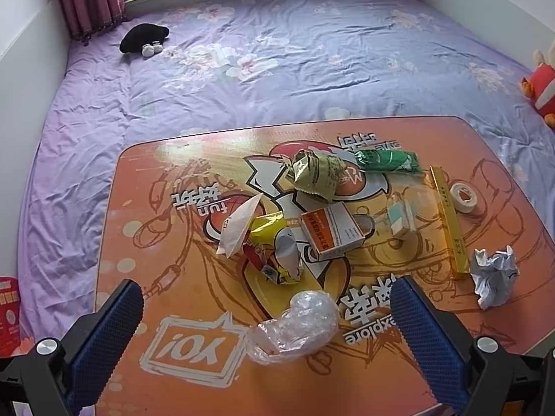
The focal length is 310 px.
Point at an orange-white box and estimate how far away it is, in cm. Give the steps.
Pixel: (330, 232)
Edge pixels: (323, 207), (344, 254)
Size in pixels = √((344 - 323)² + (254 - 207)²) = 51 px
Physical size ≈ 5.2 cm
Distance from the camera = focal length × physical size / size in pixels = 310 × 5.2 / 51 = 31.6 cm
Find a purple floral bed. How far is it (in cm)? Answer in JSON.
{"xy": [269, 65], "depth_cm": 103.8}
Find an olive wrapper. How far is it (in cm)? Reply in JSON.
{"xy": [311, 170], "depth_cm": 30.1}
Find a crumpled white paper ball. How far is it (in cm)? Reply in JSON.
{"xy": [493, 274], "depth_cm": 23.9}
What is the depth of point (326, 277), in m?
0.278
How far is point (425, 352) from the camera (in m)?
0.079
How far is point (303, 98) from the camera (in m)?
0.904
